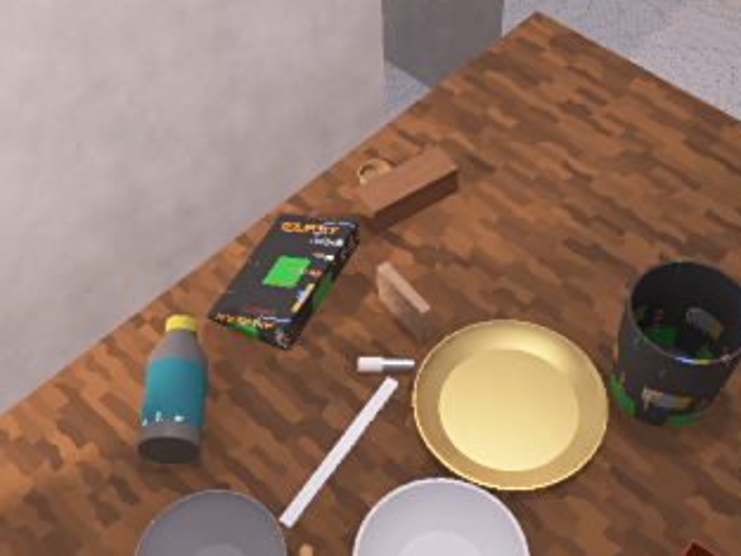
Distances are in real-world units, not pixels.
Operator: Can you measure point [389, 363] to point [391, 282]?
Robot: Around 7 centimeters
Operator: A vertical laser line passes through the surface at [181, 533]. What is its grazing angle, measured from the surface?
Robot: Around 50 degrees
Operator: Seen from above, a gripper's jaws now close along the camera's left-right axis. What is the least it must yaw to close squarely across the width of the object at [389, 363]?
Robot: Around 85 degrees
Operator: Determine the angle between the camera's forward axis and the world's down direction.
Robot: Around 37 degrees
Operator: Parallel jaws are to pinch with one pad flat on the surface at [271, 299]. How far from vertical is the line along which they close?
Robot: Around 21 degrees
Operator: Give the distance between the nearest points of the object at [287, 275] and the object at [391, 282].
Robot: Around 5 centimeters
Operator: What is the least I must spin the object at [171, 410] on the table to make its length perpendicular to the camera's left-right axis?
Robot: Around 2 degrees
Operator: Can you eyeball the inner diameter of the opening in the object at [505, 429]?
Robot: Around 17 centimeters
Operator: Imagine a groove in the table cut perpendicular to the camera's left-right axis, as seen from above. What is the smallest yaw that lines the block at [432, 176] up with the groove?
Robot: Around 60 degrees
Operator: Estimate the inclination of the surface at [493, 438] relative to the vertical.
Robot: Around 90 degrees
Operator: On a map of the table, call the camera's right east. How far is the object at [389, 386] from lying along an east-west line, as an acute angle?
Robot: Around 56 degrees
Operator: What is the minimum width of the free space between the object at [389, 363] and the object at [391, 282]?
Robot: Around 2 centimeters
